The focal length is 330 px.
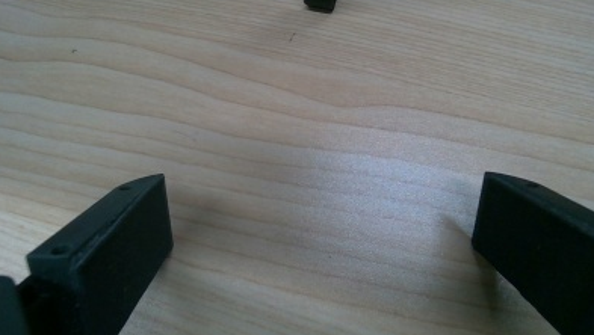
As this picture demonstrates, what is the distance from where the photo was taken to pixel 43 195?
0.066 m

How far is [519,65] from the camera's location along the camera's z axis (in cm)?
8.0

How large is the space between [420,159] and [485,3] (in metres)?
0.051

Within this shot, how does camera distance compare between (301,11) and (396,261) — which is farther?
(301,11)

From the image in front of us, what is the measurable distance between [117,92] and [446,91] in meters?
0.077

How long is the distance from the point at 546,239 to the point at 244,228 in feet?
0.158

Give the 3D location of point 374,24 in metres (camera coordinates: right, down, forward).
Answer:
(0.020, -0.037, 0.085)

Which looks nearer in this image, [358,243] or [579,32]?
[358,243]

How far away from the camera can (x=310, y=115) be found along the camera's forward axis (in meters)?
0.074

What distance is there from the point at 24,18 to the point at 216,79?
0.058m

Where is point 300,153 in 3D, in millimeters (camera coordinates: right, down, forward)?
(1, -3, 71)

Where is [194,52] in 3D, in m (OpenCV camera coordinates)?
(-0.026, -0.029, 0.081)

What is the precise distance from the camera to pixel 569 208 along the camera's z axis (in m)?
0.043

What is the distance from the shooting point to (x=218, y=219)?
65 mm

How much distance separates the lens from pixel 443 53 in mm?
81

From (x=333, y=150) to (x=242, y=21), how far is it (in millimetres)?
43

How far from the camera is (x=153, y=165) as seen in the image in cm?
6.9

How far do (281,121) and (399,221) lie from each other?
3.3cm

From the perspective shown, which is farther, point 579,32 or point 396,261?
point 579,32

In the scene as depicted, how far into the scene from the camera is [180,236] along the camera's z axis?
0.208 ft

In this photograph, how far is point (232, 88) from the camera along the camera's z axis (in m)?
0.077
